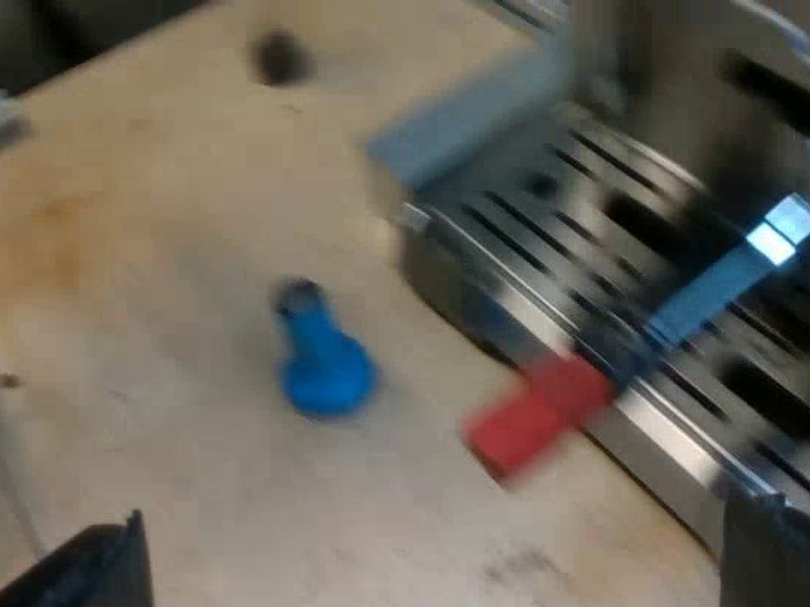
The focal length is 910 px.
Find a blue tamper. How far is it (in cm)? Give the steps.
Pixel: (324, 366)
Edge pixels: (280, 376), (342, 331)
Span in the image = √((342 − 280)² + (376 − 331)²) = 77 px
Actual span ≈ 4.3 cm
Depth = focal length × actual span / span in the image = 910 × 4.3 / 77 = 50.8 cm
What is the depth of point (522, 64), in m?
0.558
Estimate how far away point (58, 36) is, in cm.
171.0
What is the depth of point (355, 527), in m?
0.438
